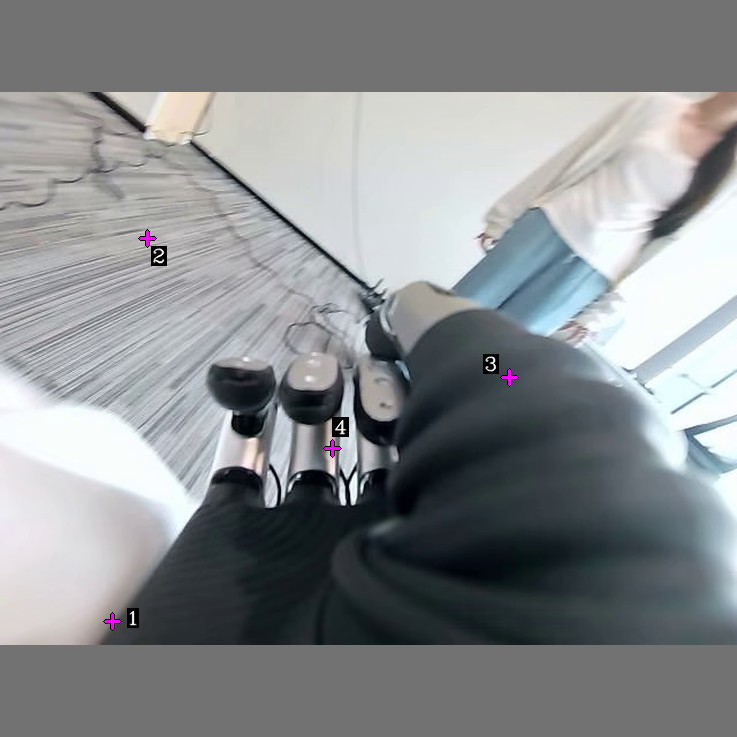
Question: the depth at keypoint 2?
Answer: 113.3 cm

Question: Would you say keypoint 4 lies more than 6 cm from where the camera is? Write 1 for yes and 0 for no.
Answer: 1

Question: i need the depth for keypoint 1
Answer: 12.1 cm

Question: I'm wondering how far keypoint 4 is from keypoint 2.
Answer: 131.0 cm

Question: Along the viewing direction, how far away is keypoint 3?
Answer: 8.4 cm

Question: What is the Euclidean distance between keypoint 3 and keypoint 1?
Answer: 15.9 cm

